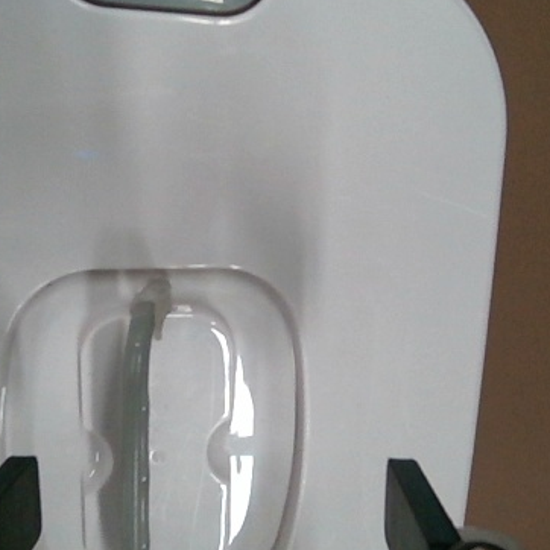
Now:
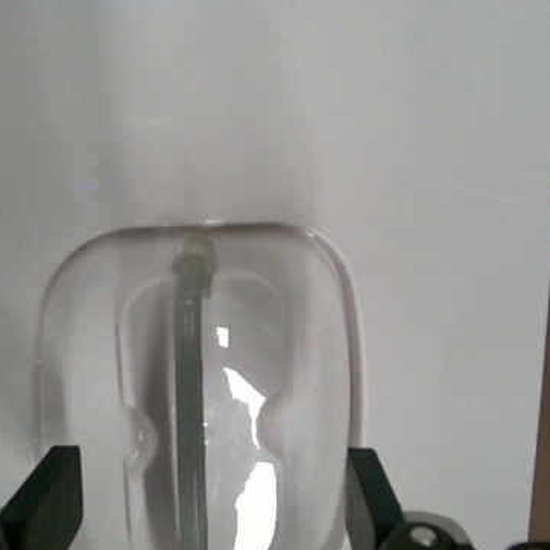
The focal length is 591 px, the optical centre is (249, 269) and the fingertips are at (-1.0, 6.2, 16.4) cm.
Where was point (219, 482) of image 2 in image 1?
[168, 501]
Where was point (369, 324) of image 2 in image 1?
[313, 357]
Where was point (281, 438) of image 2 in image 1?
[229, 462]
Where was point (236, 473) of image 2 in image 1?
[185, 493]
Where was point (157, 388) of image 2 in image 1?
[114, 414]
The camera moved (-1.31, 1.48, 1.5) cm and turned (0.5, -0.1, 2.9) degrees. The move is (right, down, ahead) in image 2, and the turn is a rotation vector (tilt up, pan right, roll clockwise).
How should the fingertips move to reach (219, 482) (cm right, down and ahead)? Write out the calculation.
Same point in image 1: (168, 501)
Lens distortion: small
With the camera's turn undone = (168, 501) rotated by (-0.5, 0.1, -2.9) degrees = (181, 511)
Disparity in x = 181 - 219 = -38 px
Pixels from centre = 181 - 249 = -68 px
Depth = (focal length * move right - pixels from centre * move ahead) / disparity = (591 * (-1.31) - (-68) * 1.5) / (-38) = (-774.21 - (-102)) / (-38) = -672.21 / (-38) = 17.7 cm
Right of the camera = (x - centre x) * depth / focal length = (219 - 249) * 17.7 / 591 = -0.9 cm
Down from the camera = (y - centre y) * depth / focal length = (482 - 269) * 17.7 / 591 = 6.4 cm
From the fingertips = (right, down, depth) - fingertips = (-0.9, 6.4, 17.7) - (-1.0, 6.2, 16.4) = (0.1, 0.2, 1.3) cm
Between the fingers? maybe
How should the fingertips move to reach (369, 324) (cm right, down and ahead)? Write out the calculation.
Same point in image 1: (313, 357)
Lens distortion: small
With the camera's turn undone = (313, 357) rotated by (-0.5, 0.1, -2.9) degrees = (319, 359)
Disparity in x = 319 - 369 = -50 px
Pixels from centre = 319 - 249 = 70 px
Depth = (focal length * move right - pixels from centre * move ahead) / disparity = (591 * (-1.31) - 70 * 1.5) / (-50) = (-774.21 - 105) / (-50) = -879.21 / (-50) = 17.6 cm
Right of the camera = (x - centre x) * depth / focal length = (369 - 249) * 17.6 / 591 = 3.6 cm
Down from the camera = (y - centre y) * depth / focal length = (324 - 269) * 17.6 / 591 = 1.6 cm
From the fingertips = (right, down, depth) - fingertips = (3.6, 1.6, 17.6) - (-1.0, 6.2, 16.4) = (4.6, -4.6, 1.2) cm
Between the fingers? no
